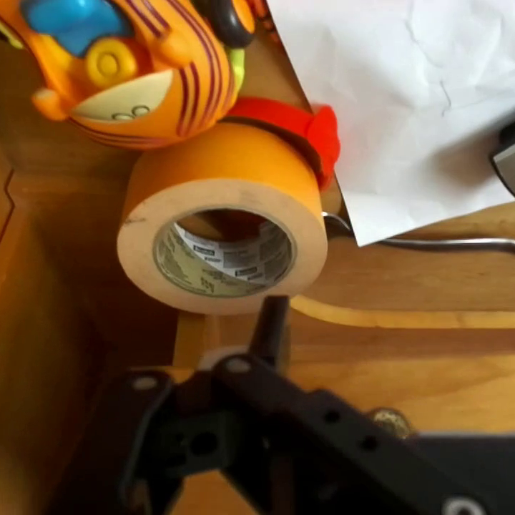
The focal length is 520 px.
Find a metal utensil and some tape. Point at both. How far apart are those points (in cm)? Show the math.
Metal utensil: at (508, 245), depth ≈ 39.8 cm
Tape: at (225, 187), depth ≈ 26.1 cm
Offset across the image ≈ 18.9 cm
Depth offset = 39.8 - 26.1 = 13.7 cm
Straight-line distance = sqrt(offset across the image^2 + depth offset^2) = sqrt(18.9^2 + 13.7^2) = 23.3 cm
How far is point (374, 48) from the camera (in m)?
0.26
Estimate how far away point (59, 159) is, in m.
0.31
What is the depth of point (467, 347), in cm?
52.3
